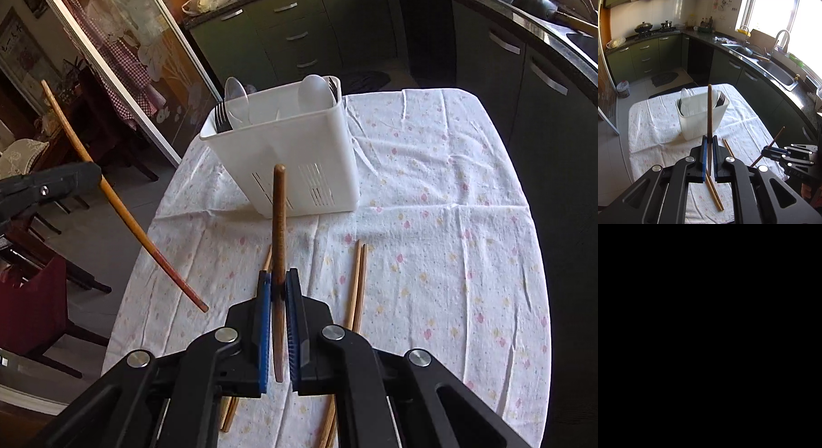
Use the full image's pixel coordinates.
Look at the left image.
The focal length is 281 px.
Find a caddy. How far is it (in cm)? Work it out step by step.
Location: (289, 158)
Edge pixels: (210, 150), (351, 143)
Size in pixels = √((351 − 210)² + (150 − 143)²) = 141 px
Real size ≈ 14.3 cm
Distance from the camera = focal length × real size / size in pixels = 281 × 14.3 / 141 = 28.5 cm
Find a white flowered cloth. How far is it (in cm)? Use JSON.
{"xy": [435, 231], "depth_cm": 28.5}
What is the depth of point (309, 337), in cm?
8.2
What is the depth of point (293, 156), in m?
0.273
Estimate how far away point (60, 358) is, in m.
1.345
